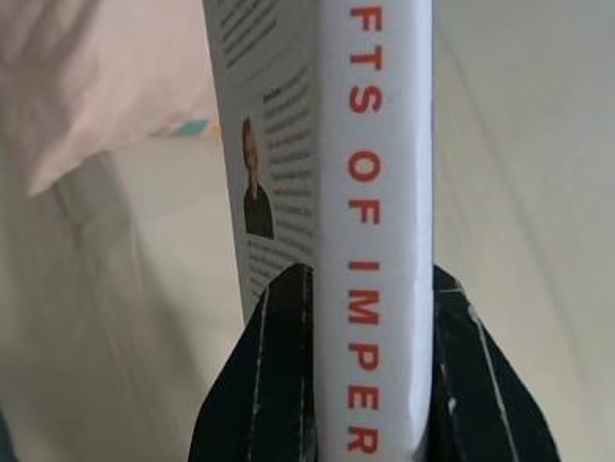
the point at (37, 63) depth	0.45 metres
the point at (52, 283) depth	0.55 metres
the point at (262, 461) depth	0.06 metres
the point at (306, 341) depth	0.08 metres
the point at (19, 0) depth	0.45 metres
